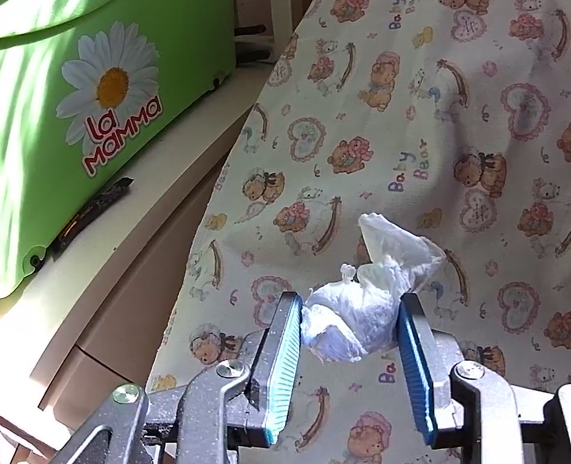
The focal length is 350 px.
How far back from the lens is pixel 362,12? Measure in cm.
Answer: Looks like 24 cm.
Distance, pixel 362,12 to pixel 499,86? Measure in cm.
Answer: I'd say 13 cm.
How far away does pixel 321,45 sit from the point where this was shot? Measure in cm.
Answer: Approximately 27 cm.
